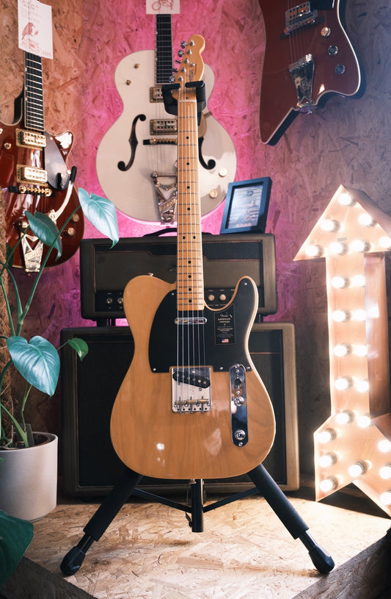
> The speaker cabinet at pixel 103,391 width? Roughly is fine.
0.6 meters
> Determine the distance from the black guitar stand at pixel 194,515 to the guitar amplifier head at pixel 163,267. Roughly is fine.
0.6 meters
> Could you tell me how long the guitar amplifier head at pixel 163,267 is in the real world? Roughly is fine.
0.5 meters
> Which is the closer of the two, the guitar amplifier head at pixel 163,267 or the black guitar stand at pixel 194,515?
the black guitar stand
